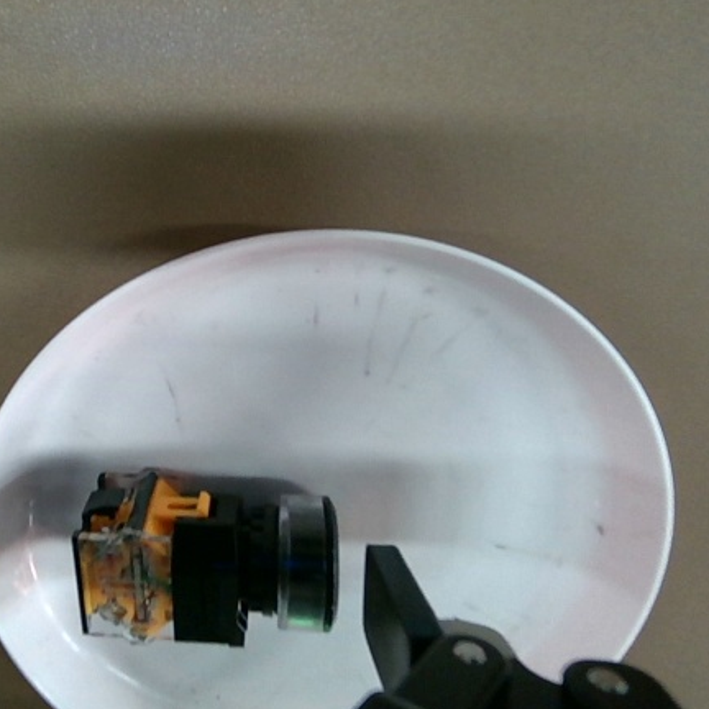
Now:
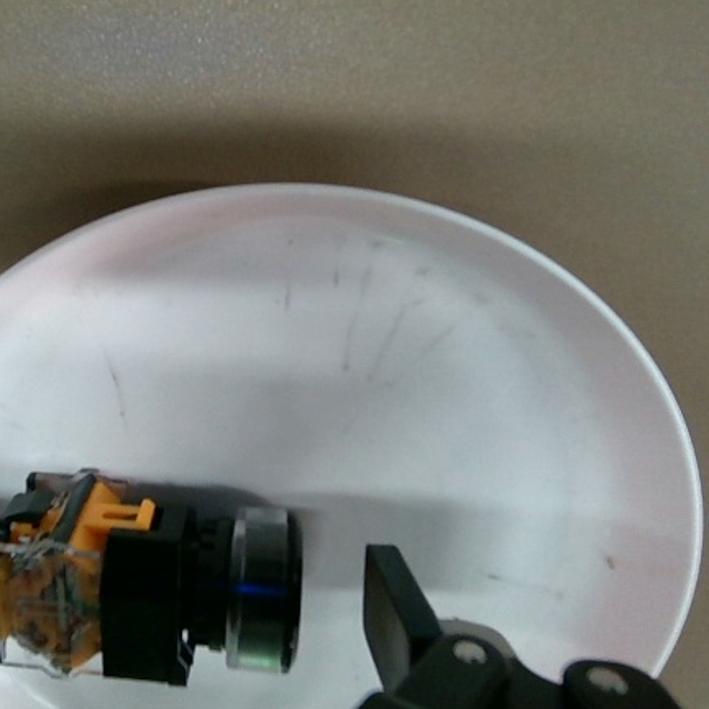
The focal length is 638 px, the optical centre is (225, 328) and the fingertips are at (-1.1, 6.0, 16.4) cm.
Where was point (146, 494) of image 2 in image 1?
[202, 487]
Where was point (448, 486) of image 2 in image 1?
[457, 469]
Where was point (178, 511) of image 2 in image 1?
[230, 500]
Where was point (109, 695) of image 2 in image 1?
[176, 656]
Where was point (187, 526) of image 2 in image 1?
[239, 512]
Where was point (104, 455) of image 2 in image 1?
[163, 454]
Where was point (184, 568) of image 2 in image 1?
[239, 548]
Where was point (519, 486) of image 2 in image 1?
[518, 468]
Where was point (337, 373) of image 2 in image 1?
[360, 378]
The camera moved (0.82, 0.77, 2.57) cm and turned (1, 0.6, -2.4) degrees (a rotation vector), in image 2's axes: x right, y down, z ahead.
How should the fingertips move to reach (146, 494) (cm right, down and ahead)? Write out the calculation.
In image 1: (202, 487)
Lens distortion: small
Without the rotation = (202, 487) rotated by (-1, -0.6, 2.4) degrees = (188, 498)
Disparity in x = 188 - 146 = 42 px
Pixels from centre = 188 - 225 = -37 px
Depth = (focal length · move right - pixels from centre · move ahead) / disparity = (638 · 0.82 - (-37) · 2.57) / 42 = (523.16 - (-95.09)) / 42 = 618.25 / 42 = 14.7 cm
Right of the camera = (x - centre x) · depth / focal length = (146 - 225) · 14.7 / 638 = -1.8 cm
Down from the camera = (y - centre y) · depth / focal length = (494 - 328) · 14.7 / 638 = 3.8 cm
From the fingertips = (right, down, depth) - fingertips = (-1.8, 3.8, 14.7) - (-1.1, 6.0, 16.4) = (-0.7, -2.2, -1.7) cm
Would the fingertips close on that exact spot? no
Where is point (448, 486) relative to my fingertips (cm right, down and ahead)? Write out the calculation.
In image 1: (457, 469)
Lens distortion: small
Without the rotation = (457, 469) rotated by (-1, -0.6, 2.4) degrees = (444, 490)
Disparity in x = 444 - 448 = -4 px, too small to triangulate
Depth by eye ≈ 15.5 cm
Right of the camera = (x - centre x) · depth / focal length = (448 - 225) · 15.5 / 638 = 5.4 cm
Down from the camera = (y - centre y) · depth / focal length = (486 - 328) · 15.5 / 638 = 3.8 cm
From the fingertips = (right, down, depth) - fingertips = (5.4, 3.8, 15.5) - (-1.1, 6.0, 16.4) = (6.5, -2.2, -0.9) cm
Would the fingertips close on that exact spot? no
